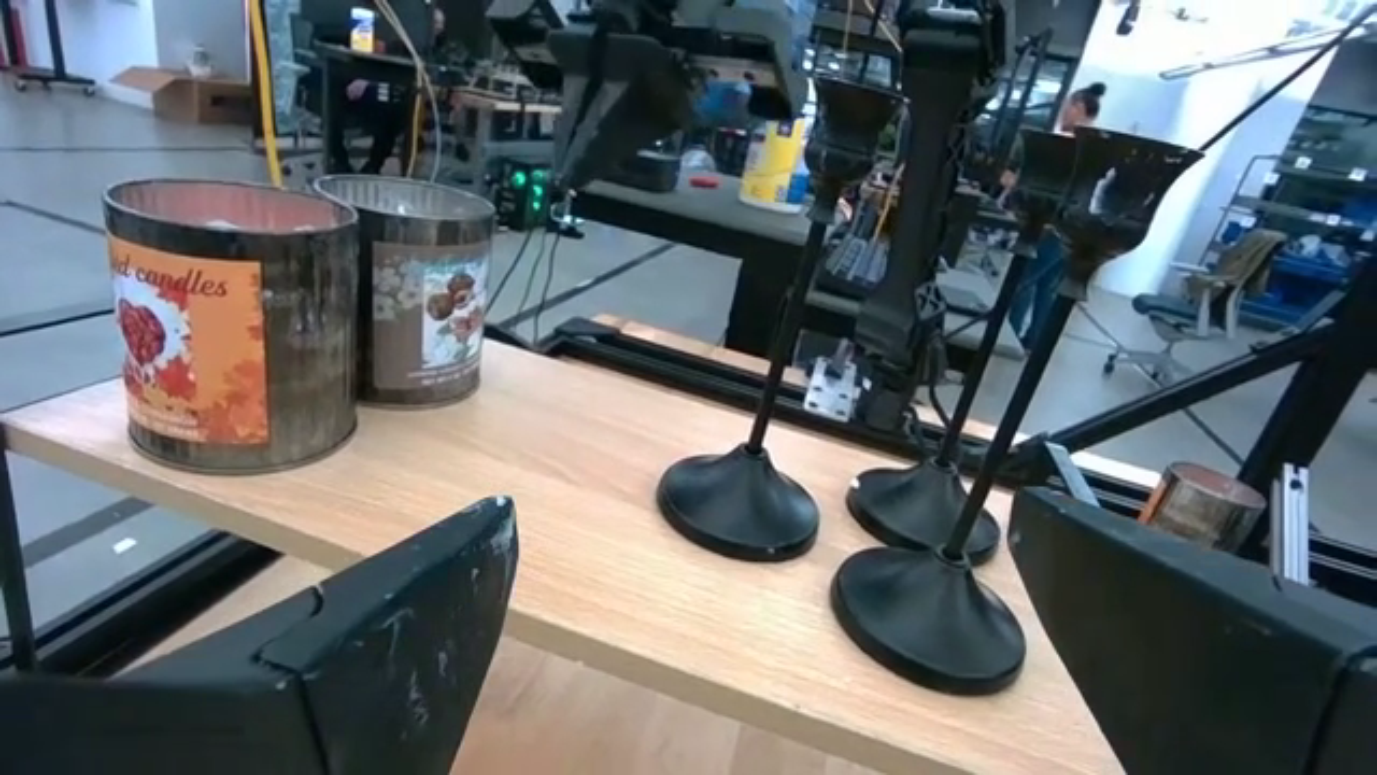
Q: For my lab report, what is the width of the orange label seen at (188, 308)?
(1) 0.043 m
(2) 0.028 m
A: 1
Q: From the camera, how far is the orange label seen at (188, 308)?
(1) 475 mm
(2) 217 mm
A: 2
